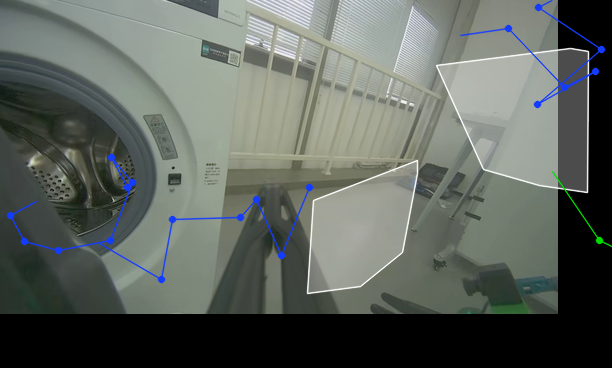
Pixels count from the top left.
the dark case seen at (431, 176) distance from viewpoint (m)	2.3
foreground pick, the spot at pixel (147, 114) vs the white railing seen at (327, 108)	spot at pixel (147, 114)
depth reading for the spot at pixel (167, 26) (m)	0.3
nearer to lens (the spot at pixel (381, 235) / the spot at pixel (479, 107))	spot at pixel (381, 235)
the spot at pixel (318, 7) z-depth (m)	1.4
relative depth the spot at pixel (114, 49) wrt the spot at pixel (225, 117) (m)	-0.1
